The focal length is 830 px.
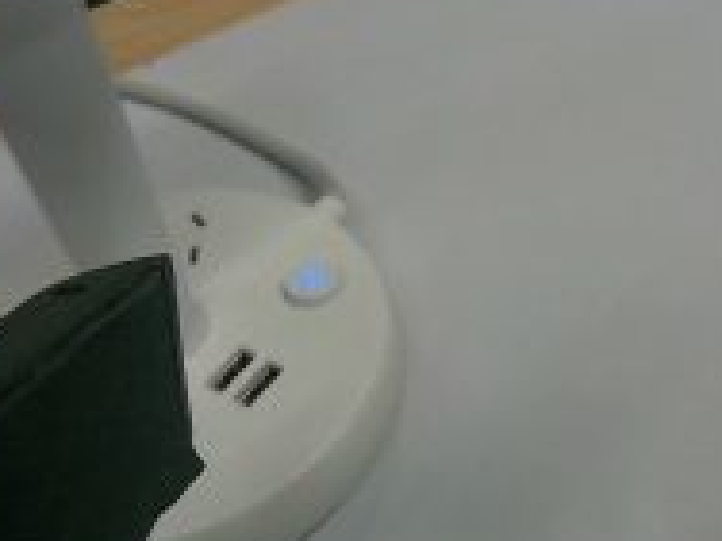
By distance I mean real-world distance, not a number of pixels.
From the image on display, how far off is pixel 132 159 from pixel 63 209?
0.66 inches

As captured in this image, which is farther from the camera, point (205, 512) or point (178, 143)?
point (178, 143)

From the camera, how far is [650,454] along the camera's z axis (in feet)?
0.693

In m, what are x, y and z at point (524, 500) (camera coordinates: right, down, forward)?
(0.042, 0.058, 0.207)

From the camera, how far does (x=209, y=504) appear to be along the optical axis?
0.188 metres

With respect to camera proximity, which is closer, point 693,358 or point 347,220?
point 693,358

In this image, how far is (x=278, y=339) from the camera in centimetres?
21.6

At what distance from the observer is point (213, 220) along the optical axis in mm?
249

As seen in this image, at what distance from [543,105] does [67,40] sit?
0.680ft

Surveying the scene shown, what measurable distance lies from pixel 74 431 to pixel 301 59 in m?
0.301

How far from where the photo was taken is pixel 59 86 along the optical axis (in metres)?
0.163

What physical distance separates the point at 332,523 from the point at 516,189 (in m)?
0.136

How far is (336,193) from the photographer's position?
293 millimetres

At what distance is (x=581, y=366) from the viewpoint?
23.4 centimetres

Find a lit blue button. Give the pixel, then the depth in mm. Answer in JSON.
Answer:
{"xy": [312, 278], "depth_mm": 228}

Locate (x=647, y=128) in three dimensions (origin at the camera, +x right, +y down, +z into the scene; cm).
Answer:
(11.1, -5.5, 30.7)

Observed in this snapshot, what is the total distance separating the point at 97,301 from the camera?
86mm

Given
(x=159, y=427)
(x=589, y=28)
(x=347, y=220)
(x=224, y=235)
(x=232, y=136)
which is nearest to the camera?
(x=159, y=427)
